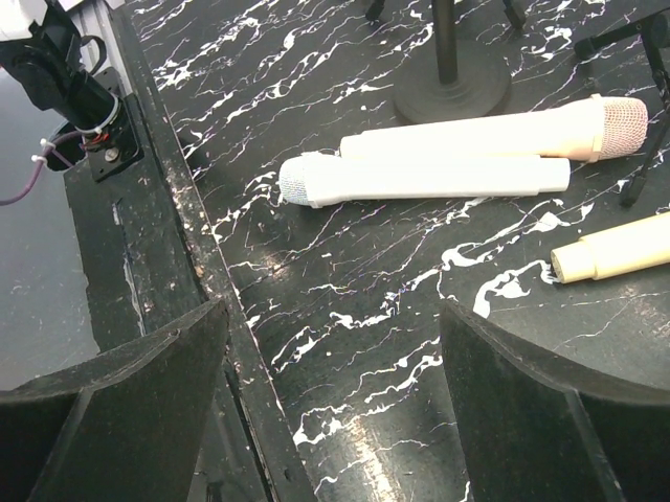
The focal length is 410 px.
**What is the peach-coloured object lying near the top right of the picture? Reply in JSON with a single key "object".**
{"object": "microphone"}

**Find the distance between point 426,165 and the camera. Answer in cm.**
33.5

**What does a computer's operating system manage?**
Its hardware and software

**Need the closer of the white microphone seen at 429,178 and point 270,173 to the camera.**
white microphone seen at 429,178

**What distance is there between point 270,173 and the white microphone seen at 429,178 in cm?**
17.0

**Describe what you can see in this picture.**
Pale-coloured microphones lie on a black marble-patterned surface near some black stands, with dark gripper fingers in the foreground and a black device with a cable at the upper left.

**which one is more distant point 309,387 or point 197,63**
point 197,63

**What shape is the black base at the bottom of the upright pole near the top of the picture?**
It is round, like a flat disc.

